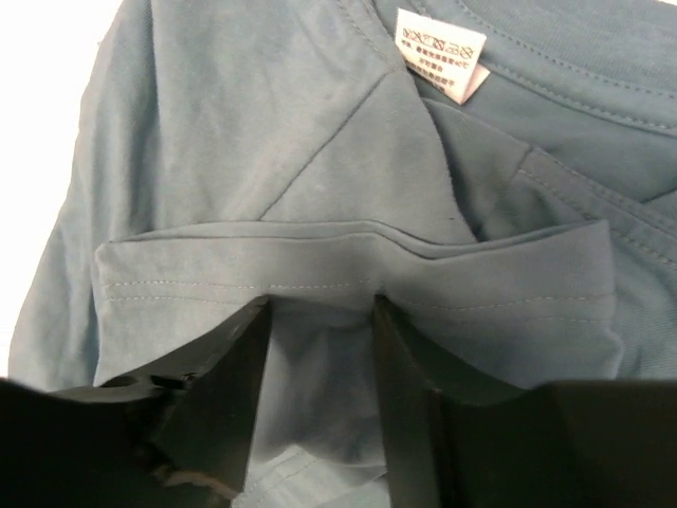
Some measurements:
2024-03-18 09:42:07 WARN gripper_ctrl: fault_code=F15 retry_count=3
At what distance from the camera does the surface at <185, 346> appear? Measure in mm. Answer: 97 mm
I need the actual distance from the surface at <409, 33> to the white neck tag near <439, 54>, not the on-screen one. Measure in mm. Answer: 11 mm
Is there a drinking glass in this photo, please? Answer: No, there isn't.
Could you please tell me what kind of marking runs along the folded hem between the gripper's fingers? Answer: Two rows of stitching
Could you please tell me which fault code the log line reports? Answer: F15
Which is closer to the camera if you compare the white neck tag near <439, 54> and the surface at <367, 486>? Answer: the white neck tag near <439, 54>
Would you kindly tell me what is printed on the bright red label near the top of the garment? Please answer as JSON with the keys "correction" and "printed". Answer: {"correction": "The label is white, not red", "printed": "care symbols and lines of small text"}
